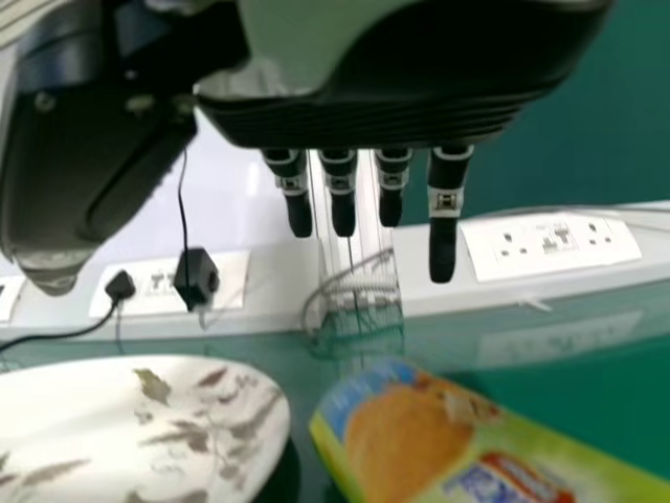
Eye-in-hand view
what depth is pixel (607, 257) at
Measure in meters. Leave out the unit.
0.414
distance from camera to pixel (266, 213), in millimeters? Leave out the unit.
525
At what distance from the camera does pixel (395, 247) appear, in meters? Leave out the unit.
0.471
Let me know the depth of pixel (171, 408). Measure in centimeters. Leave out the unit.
21.8
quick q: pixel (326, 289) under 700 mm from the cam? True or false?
true
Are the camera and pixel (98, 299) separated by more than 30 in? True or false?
false
